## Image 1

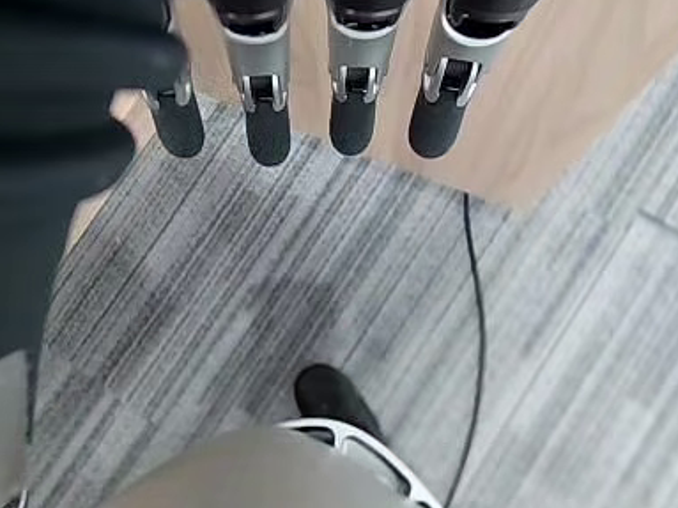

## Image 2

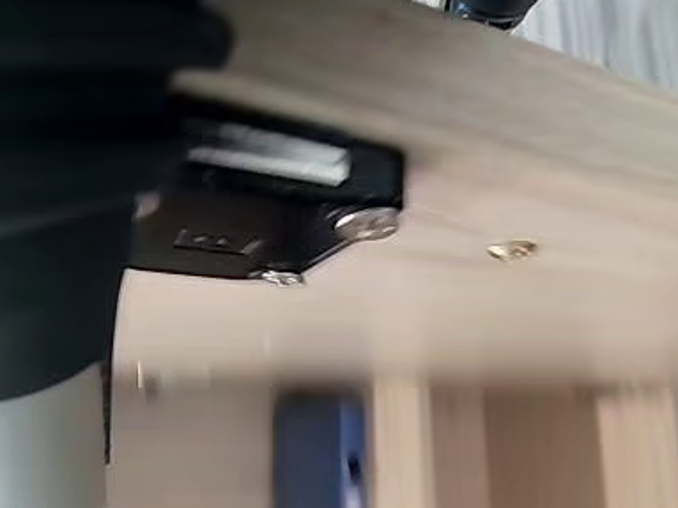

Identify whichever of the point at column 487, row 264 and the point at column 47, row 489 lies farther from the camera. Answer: The point at column 487, row 264.
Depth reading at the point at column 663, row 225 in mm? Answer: 97mm.
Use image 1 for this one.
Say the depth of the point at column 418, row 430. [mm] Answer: 608mm.
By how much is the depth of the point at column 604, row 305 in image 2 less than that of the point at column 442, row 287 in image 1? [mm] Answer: 469mm.
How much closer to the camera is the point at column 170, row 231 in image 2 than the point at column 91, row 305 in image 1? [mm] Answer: 548mm.
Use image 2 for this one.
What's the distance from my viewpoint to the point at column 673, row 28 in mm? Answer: 918mm.
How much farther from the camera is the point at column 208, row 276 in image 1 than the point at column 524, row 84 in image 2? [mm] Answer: 564mm.
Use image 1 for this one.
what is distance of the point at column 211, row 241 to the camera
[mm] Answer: 640mm.
